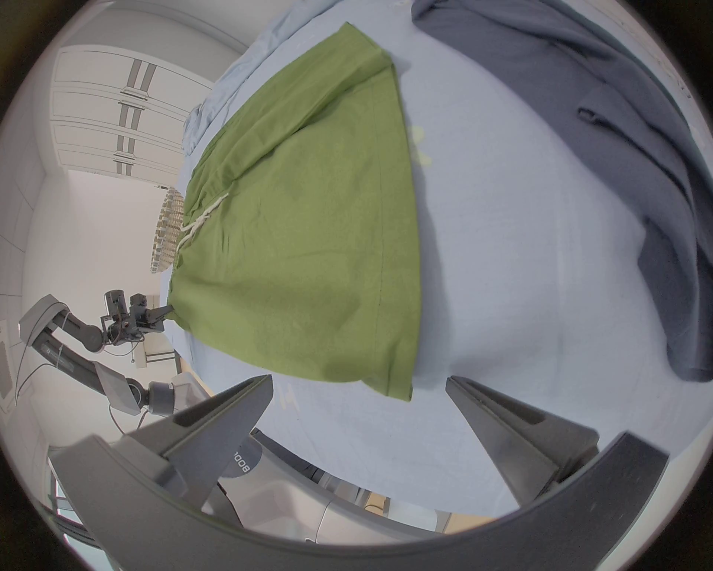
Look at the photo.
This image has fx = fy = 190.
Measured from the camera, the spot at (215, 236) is 22.3cm away.
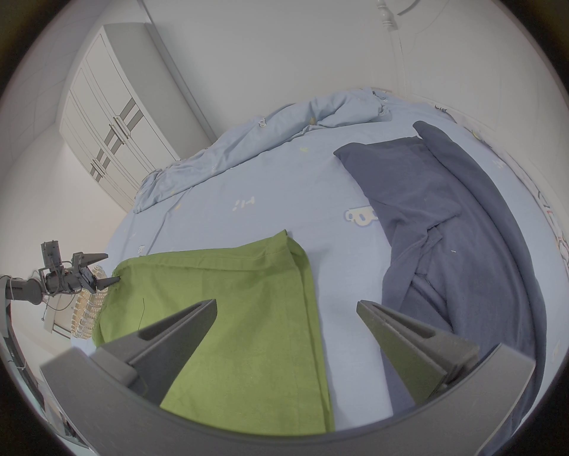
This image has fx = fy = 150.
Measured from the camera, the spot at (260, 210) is 27.7cm away.
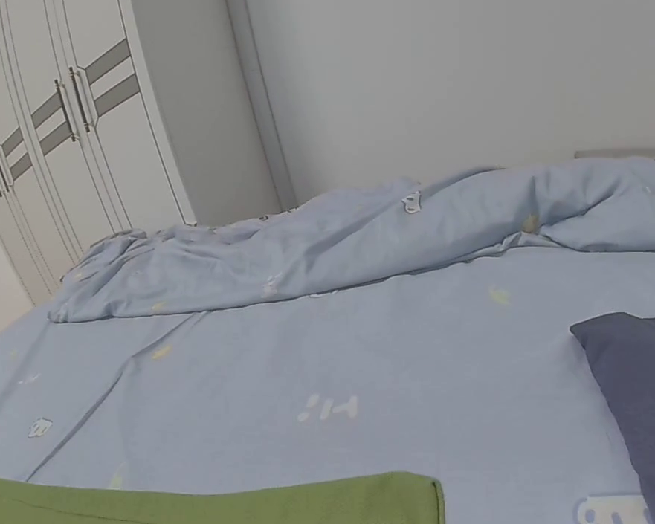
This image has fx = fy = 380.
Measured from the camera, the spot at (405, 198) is 60.3cm away.
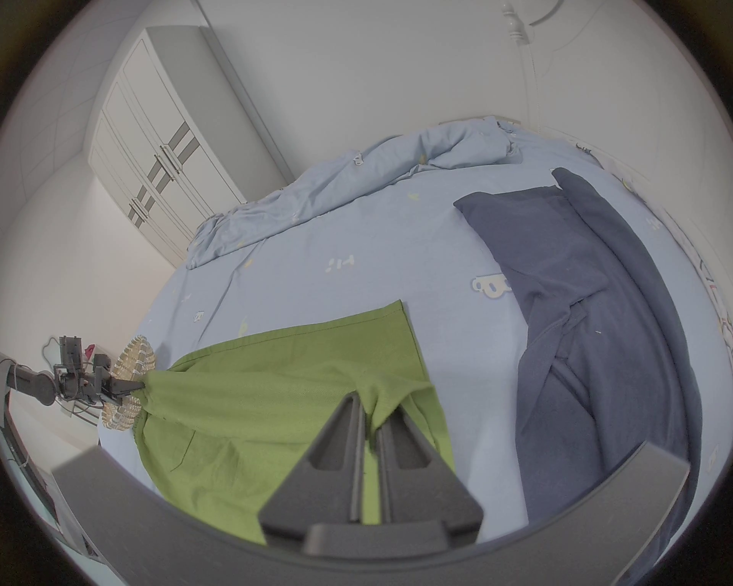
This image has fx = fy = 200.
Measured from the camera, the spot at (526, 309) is 15.9cm away.
